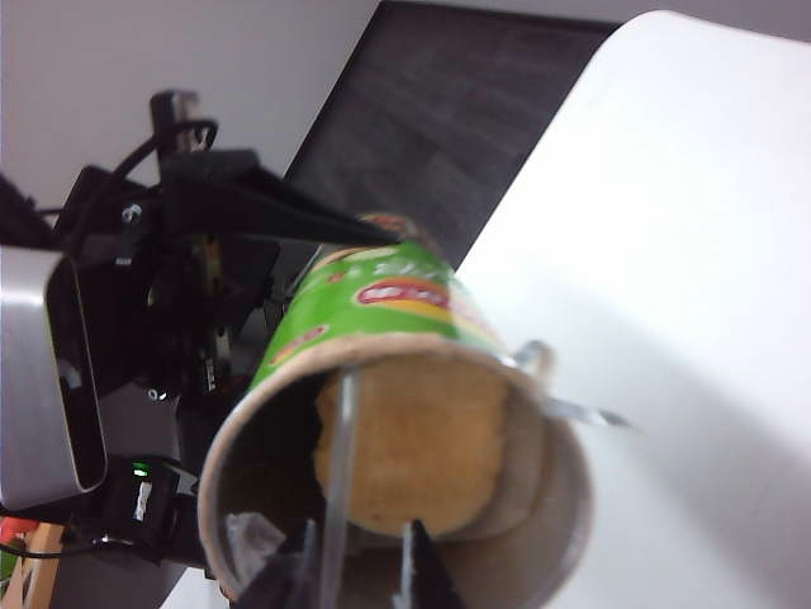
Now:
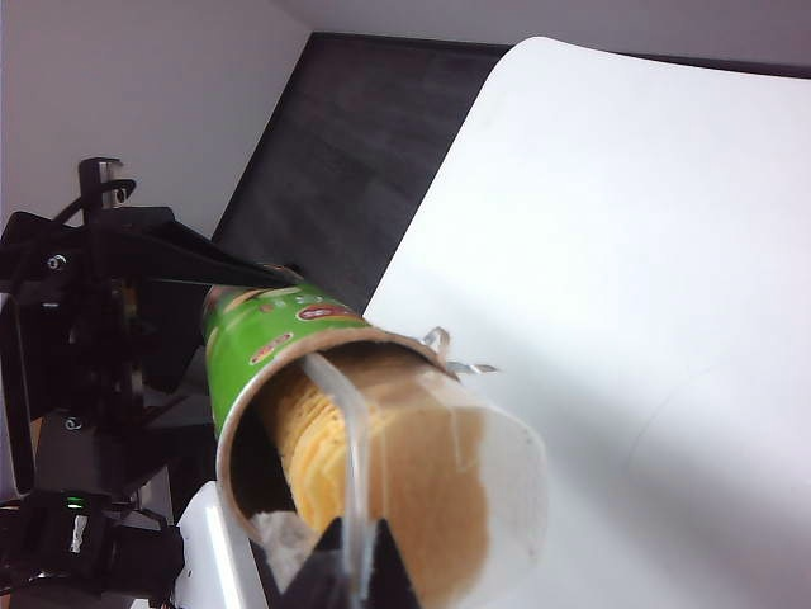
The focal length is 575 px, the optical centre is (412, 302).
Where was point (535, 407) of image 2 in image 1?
[639, 426]
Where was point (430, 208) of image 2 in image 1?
[519, 194]
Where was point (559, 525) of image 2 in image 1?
[663, 562]
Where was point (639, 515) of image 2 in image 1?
[764, 565]
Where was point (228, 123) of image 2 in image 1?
[293, 89]
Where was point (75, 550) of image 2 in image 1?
[139, 517]
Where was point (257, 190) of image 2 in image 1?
[317, 159]
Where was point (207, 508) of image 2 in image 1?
hidden
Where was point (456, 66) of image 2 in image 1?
[533, 41]
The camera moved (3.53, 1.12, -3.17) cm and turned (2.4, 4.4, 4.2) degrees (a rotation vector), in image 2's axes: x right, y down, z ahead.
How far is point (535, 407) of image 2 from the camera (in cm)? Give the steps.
Match in image 1: (639, 426)
Lens distortion: small
Corrected for the turn = (639, 426) rotated by (-2.4, -4.4, -4.2) degrees = (600, 433)
Shift in x = 600 - 535 = 65 px
Pixels from centre = 600 - 412 = 188 px
Depth = (focal length · move right - pixels from centre · move ahead) / shift = (575 · 3.53 - 188 · (-3.17)) / 65 = (2029.75 - (-595.96)) / 65 = 2625.71 / 65 = 40.4 cm
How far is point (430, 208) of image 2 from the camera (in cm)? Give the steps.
Match in image 1: (519, 194)
Lens distortion: small
Corrected for the turn = (519, 194) rotated by (-2.4, -4.4, -4.2) degrees = (466, 214)
Shift in x = 466 - 430 = 36 px
Pixels from centre = 466 - 412 = 54 px
Depth = (focal length · move right - pixels from centre · move ahead) / shift = (575 · 3.53 - 54 · (-3.17)) / 36 = (2029.75 - (-171.18)) / 36 = 2200.93 / 36 = 61.1 cm
